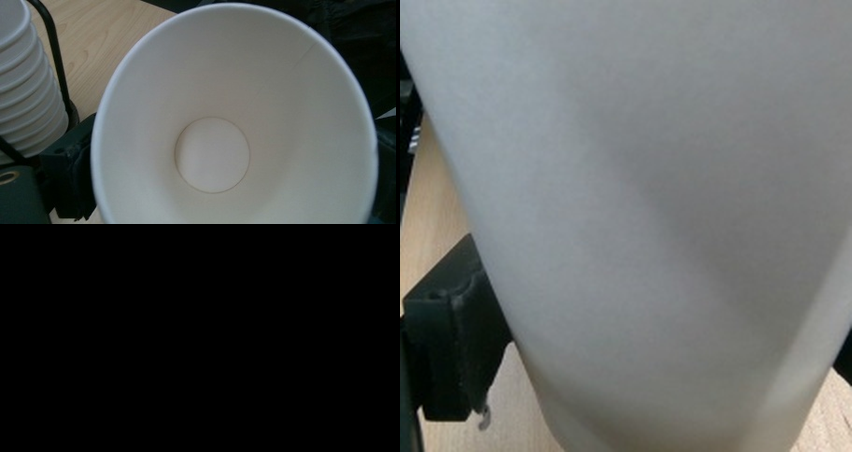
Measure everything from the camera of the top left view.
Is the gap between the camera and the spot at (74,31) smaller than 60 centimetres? yes
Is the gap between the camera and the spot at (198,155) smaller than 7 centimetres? no
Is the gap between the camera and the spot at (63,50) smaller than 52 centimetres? yes
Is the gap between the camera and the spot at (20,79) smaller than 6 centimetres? no
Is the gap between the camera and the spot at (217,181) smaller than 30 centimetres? yes
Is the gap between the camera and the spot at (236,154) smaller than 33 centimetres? yes
